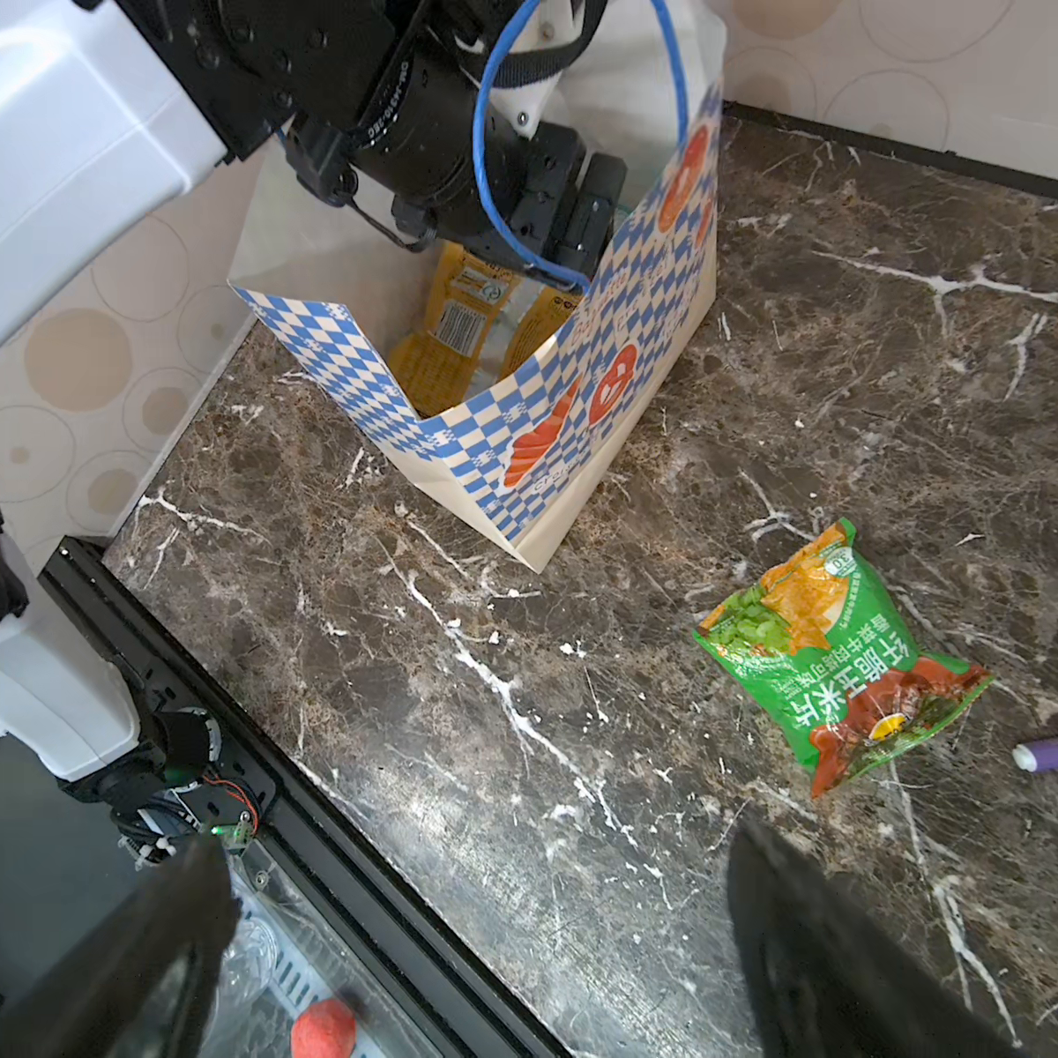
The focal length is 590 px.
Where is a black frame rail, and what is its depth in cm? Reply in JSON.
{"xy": [451, 994], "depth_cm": 44.8}
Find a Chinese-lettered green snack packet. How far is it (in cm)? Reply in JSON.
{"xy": [810, 637], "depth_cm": 39.5}
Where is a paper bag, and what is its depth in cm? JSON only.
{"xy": [510, 457], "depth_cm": 31.6}
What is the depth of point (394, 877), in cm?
48.5
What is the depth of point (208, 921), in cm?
9.0
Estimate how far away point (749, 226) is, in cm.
53.7
